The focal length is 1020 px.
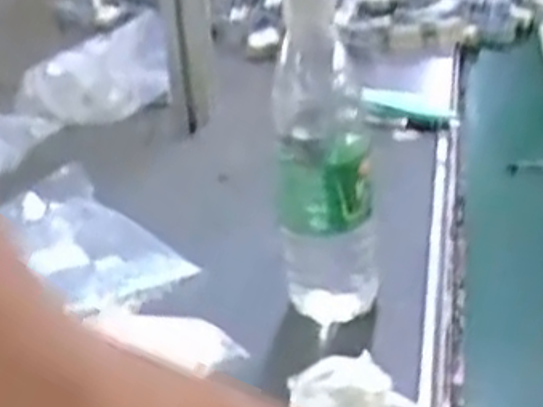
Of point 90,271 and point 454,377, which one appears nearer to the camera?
point 454,377

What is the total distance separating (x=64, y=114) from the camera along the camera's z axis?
106.6 centimetres

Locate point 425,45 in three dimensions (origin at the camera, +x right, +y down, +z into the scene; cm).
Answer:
(20.0, -20.5, 133.0)

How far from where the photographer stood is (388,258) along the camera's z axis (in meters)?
0.899

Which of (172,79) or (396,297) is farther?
(172,79)

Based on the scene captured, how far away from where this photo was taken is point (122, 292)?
0.736 metres

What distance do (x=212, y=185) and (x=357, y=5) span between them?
55.6cm

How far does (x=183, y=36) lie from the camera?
98.3 centimetres

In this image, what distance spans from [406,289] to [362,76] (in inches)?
19.17

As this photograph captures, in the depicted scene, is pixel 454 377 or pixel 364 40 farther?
pixel 364 40

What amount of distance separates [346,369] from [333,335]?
0.082m

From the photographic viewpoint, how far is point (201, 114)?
3.477 ft

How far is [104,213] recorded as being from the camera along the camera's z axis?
82.9cm

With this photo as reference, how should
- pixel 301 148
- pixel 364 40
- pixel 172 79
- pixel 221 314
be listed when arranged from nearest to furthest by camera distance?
pixel 301 148 < pixel 221 314 < pixel 172 79 < pixel 364 40

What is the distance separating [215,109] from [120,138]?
10.3cm

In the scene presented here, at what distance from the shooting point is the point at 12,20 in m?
1.587

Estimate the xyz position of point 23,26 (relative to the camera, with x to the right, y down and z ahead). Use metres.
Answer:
(-0.379, -0.270, 1.575)

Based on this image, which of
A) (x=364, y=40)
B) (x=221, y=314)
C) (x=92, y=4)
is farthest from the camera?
(x=92, y=4)

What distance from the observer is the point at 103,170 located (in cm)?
100.4

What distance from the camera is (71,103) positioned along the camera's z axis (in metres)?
1.052

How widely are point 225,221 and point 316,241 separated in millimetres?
186

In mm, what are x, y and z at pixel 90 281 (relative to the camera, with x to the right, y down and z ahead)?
(-134, 58, 758)

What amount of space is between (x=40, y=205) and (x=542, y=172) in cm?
47.5
